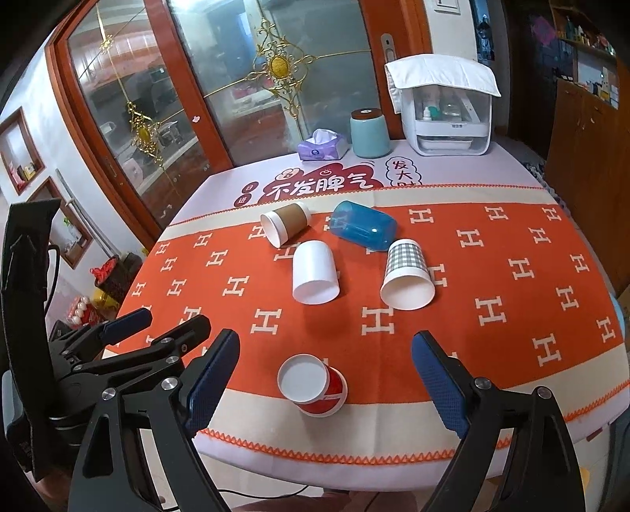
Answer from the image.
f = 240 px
**Question:** To be at the white cup at (315, 283), must the red paper cup at (309, 383) go farther from the camera or closer to it?
**Answer:** farther

**Question:** Check this for me: is the white cup at (315, 283) narrower than 3.2 cm?
**Answer:** no

**Question:** Does the red paper cup at (309, 383) need to move down or up in the image so that it reaches the white cup at (315, 283)?
**Answer:** up

